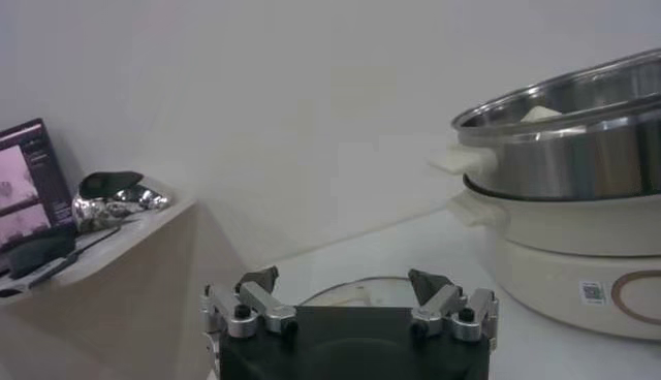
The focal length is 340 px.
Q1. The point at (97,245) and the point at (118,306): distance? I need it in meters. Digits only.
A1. 0.410

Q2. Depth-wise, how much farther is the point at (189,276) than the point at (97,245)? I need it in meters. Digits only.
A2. 0.288

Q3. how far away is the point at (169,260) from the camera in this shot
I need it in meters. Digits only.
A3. 0.795

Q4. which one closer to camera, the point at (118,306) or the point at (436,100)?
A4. point at (436,100)

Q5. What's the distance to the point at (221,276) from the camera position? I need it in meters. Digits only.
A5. 0.803

